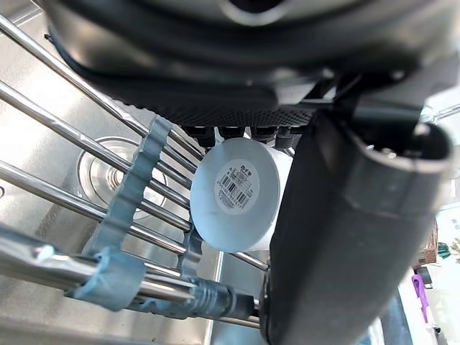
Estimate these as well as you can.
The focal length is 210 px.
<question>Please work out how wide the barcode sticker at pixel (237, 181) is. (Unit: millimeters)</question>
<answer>about 26 mm</answer>
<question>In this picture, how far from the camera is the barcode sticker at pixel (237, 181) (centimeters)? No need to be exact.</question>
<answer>about 12 cm</answer>
